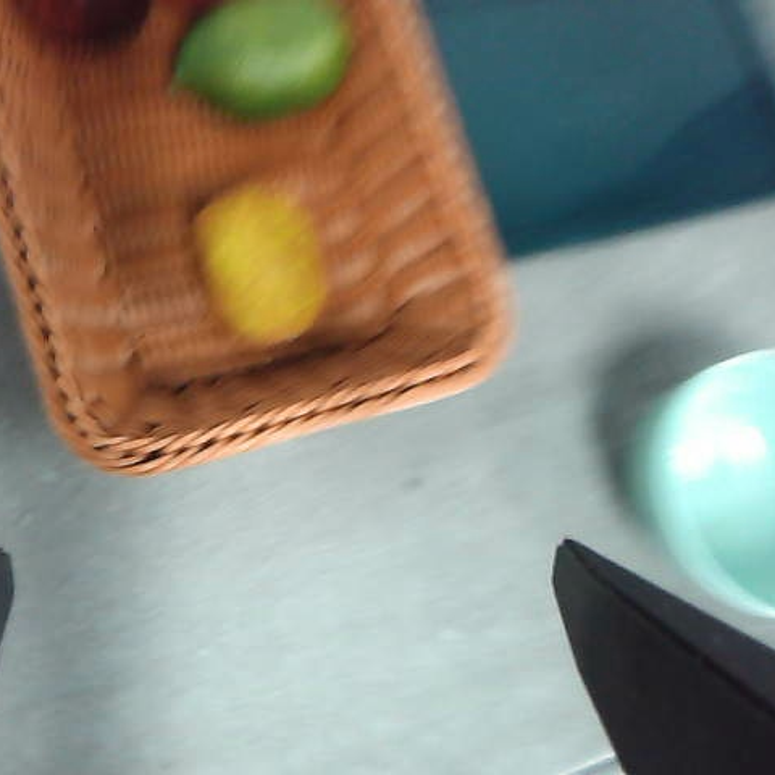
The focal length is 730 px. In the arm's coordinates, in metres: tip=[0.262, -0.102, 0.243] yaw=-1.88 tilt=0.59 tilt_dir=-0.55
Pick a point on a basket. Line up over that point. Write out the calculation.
Basket: pixel (141, 259)
Spot straight below the gripper: (214, 552)
Gap right in the image ≈ -0.037 m
Gap up in the image ≈ 0.136 m
Image right, in the arm's axes = (cos(yaw), sin(yaw)) = (cos(-1.88), sin(-1.88)) = (-0.304, -0.953)
Image up, in the arm's axes = (-sin(yaw), cos(yaw)) = (0.953, -0.304)
Move = gap right × image right + gap up × image up = -0.037 × (-0.304, -0.953) + 0.136 × (0.953, -0.304) = (0.141, -0.006) m
New position = tip + move = (0.262, -0.102) + (0.141, -0.006) = (0.403, -0.108) m
Length of the move = √(0.141² + (-0.006)²) = 0.141 m
Lined up to begin with (within 0.02 m)? 0.141 ≥ 0.02, so no
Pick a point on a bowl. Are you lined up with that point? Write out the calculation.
Bowl: pixel (727, 481)
Spot straight below the gripper: (214, 552)
Gap right in the image ≈ 0.269 m
Gap up in the image ≈ 0.035 m
Image right, in the arm's axes = (cos(yaw), sin(yaw)) = (cos(-1.88), sin(-1.88)) = (-0.304, -0.953)
Image up, in the arm's axes = (-sin(yaw), cos(yaw)) = (0.953, -0.304)
Move = gap right × image right + gap up × image up = 0.269 × (-0.304, -0.953) + 0.035 × (0.953, -0.304) = (-0.048, -0.267) m
New position = tip + move = (0.262, -0.102) + (-0.048, -0.267) = (0.214, -0.369) m
Length of the move = √((-0.048)² + (-0.267)²) = 0.271 m
Lined up (within 0.02 m)? 0.271 ≥ 0.02, so no
